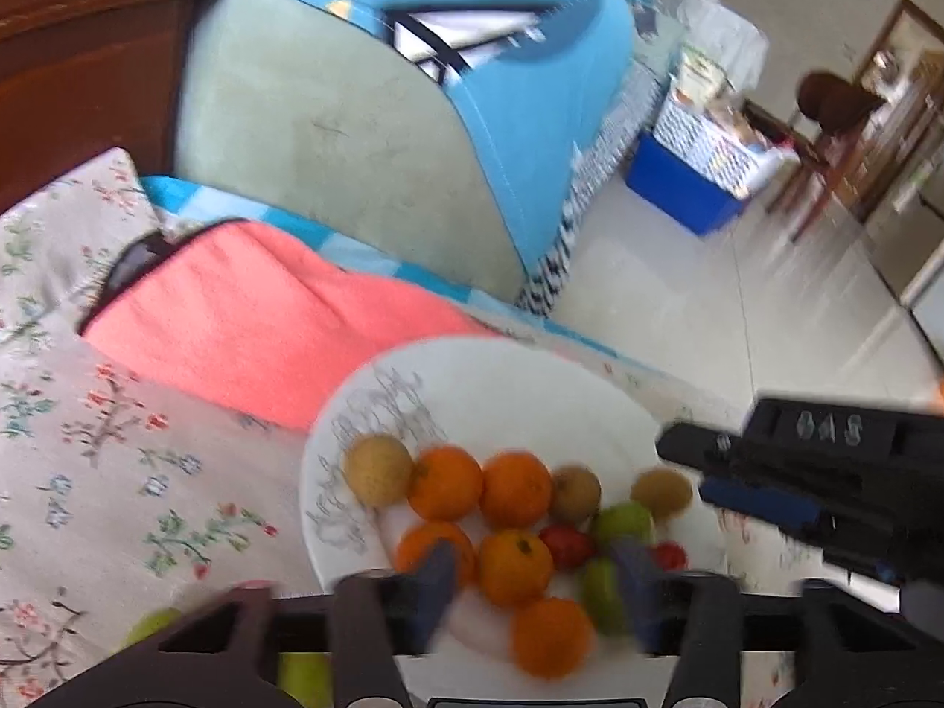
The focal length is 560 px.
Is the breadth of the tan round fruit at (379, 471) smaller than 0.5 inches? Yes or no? No
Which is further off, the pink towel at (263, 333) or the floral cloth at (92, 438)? The pink towel
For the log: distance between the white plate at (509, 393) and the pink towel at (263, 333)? 12.9 centimetres
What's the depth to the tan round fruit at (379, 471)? 20.3 centimetres
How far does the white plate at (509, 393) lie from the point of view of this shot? 29.1 centimetres
